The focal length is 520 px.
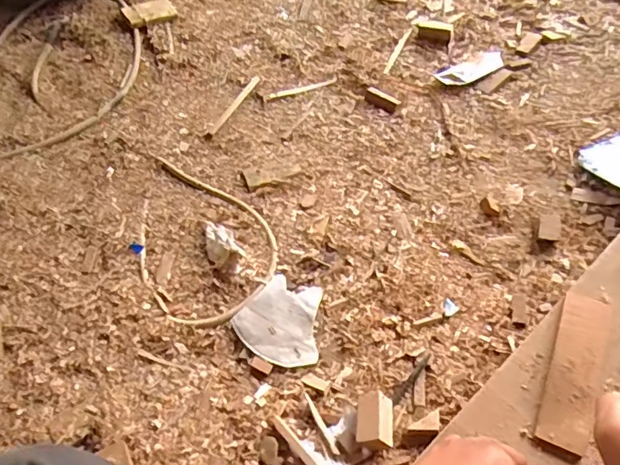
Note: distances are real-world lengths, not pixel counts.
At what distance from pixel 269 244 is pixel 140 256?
0.628 feet

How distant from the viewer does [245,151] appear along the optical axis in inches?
34.65

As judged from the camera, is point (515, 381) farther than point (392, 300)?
No

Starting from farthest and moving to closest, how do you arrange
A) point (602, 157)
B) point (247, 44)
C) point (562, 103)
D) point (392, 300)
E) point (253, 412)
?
1. point (247, 44)
2. point (562, 103)
3. point (602, 157)
4. point (392, 300)
5. point (253, 412)

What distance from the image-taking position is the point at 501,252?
752mm

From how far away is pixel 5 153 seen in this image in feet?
2.871

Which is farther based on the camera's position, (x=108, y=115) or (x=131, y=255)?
(x=108, y=115)

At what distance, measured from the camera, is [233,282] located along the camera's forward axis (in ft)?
2.384

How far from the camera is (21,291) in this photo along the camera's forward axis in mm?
729

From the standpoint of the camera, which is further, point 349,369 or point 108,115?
point 108,115

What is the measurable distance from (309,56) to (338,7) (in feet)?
0.559

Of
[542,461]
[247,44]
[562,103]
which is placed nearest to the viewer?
[542,461]

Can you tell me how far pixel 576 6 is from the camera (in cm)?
105.9

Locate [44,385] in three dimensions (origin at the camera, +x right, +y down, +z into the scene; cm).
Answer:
(-33.9, 19.6, 66.7)

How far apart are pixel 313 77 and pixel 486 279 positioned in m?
0.497

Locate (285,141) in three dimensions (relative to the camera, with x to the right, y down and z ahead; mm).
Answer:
(-42, -156, 890)

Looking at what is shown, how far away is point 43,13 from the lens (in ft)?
3.678

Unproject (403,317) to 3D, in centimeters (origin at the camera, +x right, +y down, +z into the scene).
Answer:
(12.4, 11.2, 69.3)

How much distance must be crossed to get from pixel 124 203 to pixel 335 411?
17.96 inches

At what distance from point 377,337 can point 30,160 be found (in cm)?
63.3

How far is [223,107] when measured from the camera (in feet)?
3.101

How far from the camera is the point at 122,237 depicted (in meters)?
0.784

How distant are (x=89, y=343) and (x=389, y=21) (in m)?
0.822
